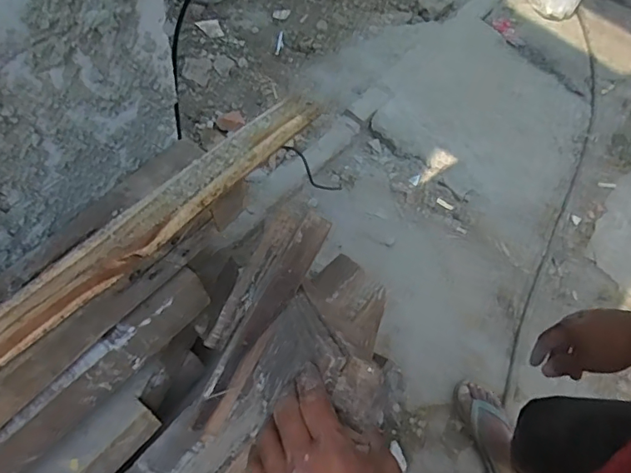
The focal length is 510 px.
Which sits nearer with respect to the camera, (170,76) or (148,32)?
(148,32)

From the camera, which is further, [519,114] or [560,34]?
[560,34]

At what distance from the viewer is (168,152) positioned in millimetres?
810

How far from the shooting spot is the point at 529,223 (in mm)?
1679

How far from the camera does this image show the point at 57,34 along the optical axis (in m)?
0.522

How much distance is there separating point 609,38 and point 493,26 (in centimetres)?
46.1

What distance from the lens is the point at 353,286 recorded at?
1051 millimetres

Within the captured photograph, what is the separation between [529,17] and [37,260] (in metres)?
2.056

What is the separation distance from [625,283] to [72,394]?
5.348 feet

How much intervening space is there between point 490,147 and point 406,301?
0.626 m

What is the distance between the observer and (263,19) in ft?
6.416

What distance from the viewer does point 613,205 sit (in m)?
1.740

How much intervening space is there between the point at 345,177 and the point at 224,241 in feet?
1.595

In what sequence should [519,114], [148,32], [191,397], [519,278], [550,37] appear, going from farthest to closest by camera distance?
[550,37]
[519,114]
[519,278]
[191,397]
[148,32]

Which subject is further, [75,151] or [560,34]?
[560,34]

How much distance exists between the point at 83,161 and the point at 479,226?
1.282 m

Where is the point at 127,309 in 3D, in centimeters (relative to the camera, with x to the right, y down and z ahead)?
(-26.3, 10.2, 71.2)

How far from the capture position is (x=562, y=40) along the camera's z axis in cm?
201.4

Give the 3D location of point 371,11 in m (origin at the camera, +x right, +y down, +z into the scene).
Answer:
(0.222, -0.889, 2.008)

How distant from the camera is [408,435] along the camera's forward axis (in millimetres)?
1358

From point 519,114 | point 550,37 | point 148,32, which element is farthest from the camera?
point 550,37

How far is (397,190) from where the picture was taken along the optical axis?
1701 mm

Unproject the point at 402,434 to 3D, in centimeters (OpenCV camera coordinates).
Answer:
(23.3, 52.9, 136.1)
